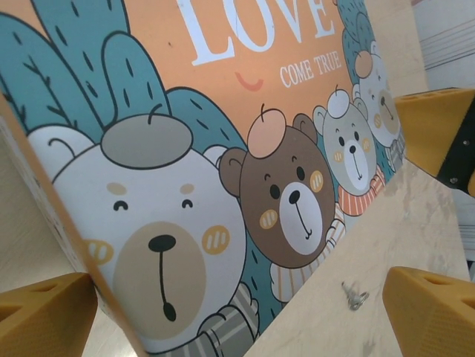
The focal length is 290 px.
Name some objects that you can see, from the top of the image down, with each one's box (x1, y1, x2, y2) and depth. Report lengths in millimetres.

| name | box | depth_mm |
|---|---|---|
| cartoon bear box | [313, 89, 385, 229] | 127 |
| cartoon bear box | [220, 109, 345, 303] | 96 |
| cartoon bear box | [28, 115, 259, 357] | 69 |

